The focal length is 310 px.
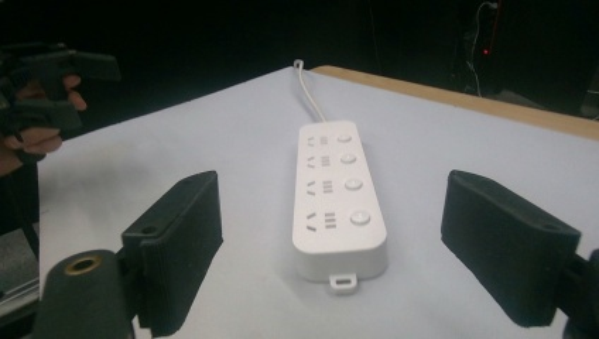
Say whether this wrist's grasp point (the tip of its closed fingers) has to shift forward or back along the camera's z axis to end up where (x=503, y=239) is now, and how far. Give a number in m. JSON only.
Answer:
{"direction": "back", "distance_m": 0.037}

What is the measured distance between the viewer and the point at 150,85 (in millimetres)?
754

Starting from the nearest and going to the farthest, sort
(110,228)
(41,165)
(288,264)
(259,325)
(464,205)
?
(464,205) < (259,325) < (288,264) < (110,228) < (41,165)

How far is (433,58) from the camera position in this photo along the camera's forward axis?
149.7 cm

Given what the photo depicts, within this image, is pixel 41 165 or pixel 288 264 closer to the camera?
pixel 288 264

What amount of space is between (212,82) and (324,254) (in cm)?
76.7

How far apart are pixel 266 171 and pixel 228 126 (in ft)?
0.502

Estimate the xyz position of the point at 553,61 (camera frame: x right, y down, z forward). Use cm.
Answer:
(129.2, -54.8, 155.0)

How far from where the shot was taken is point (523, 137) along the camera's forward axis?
1.163 feet

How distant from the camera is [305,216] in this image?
0.236 metres

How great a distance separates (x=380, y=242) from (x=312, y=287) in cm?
5.9

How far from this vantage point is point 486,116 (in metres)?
0.406

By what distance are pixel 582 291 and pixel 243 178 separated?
0.310 metres

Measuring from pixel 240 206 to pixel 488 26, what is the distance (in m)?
2.041

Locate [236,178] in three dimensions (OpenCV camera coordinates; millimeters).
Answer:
(-71, 11, 349)

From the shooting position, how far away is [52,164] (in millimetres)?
426

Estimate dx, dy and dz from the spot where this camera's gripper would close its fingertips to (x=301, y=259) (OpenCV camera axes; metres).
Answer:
(-0.007, 0.056, 0.101)

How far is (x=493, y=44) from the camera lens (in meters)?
1.780

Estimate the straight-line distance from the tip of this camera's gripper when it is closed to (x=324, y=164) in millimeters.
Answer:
184

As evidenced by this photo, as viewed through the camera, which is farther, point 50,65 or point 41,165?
point 41,165

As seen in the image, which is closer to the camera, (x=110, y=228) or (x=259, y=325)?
(x=259, y=325)

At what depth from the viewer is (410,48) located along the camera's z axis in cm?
145.2

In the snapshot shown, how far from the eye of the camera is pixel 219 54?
0.858 m

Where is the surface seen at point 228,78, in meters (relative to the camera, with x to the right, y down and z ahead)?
(-0.205, -0.263, 0.889)

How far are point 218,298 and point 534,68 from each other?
2034 millimetres

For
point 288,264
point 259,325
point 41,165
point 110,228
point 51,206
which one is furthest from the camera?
point 41,165

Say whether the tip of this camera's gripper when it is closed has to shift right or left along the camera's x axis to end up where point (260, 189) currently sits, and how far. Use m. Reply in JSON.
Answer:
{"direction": "left", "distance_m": 0.049}
